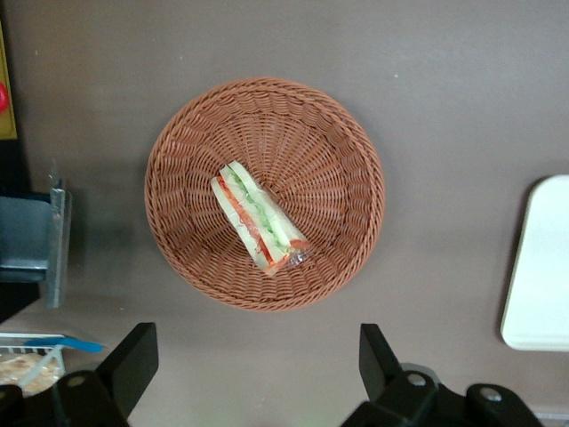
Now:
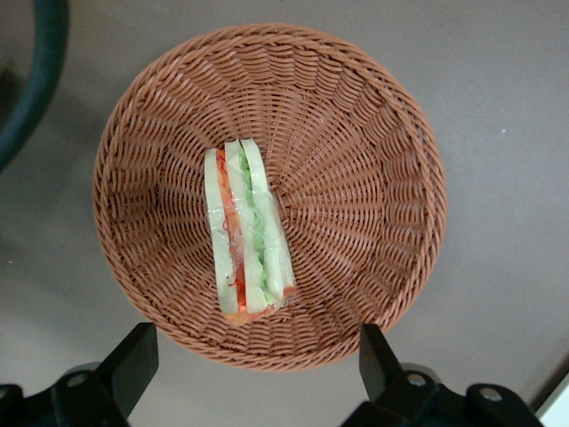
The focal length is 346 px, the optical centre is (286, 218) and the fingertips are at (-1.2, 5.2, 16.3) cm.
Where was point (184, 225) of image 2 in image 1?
[218, 234]
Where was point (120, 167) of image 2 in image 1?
[163, 215]
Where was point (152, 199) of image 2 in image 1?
[191, 227]
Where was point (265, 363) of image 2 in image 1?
[308, 298]
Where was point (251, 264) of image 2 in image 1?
[265, 235]
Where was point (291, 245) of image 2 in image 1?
[291, 215]
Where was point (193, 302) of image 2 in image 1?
[247, 280]
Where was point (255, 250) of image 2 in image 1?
[264, 226]
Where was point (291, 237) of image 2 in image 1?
[289, 211]
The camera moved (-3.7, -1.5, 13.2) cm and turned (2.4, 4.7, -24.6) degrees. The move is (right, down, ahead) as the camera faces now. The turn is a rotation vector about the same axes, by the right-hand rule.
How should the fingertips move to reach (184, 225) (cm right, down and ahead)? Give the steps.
In image 1: (218, 234)
Lens distortion: small
Without the rotation = (218, 234) rotated by (-2.4, -4.7, 24.6) degrees = (185, 212)
Parallax in y = 212 - 225 = -13 px
Pixels from centre = 212 - 218 = -6 px
Depth = (focal length * move down - pixels from centre * move ahead) / parallax = (346 * (-1.5) - (-6) * 13.2) / (-13) = (-519 - (-79.2)) / (-13) = -439.8 / (-13) = 33.8 cm
Right of the camera = (x - centre x) * depth / focal length = (184 - 286) * 33.8 / 346 = -10.0 cm
Down from the camera = (y - centre y) * depth / focal length = (225 - 218) * 33.8 / 346 = 0.7 cm
Offset = (right, down, depth) - fingertips = (-10.0, 0.7, 33.8) - (-1.2, 5.2, 16.3) = (-8.8, -4.5, 17.5) cm
Would the fingertips close on that exact spot? no
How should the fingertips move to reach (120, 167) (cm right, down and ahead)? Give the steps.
In image 1: (163, 215)
Lens distortion: small
Without the rotation = (163, 215) rotated by (-2.4, -4.7, 24.6) degrees = (141, 171)
Parallax in x = 141 - 120 = 21 px
Pixels from centre = 141 - 286 = -145 px
Depth = (focal length * move right - pixels from centre * move ahead) / parallax = (346 * (-3.7) - (-145) * 13.2) / 21 = (-1280.2 - (-1914)) / 21 = 633.8 / 21 = 30.2 cm
Right of the camera = (x - centre x) * depth / focal length = (120 - 286) * 30.2 / 346 = -14.5 cm
Down from the camera = (y - centre y) * depth / focal length = (167 - 218) * 30.2 / 346 = -4.5 cm
Offset = (right, down, depth) - fingertips = (-14.5, -4.5, 30.2) - (-1.2, 5.2, 16.3) = (-13.3, -9.7, 13.9) cm
Would the fingertips close on that exact spot? no
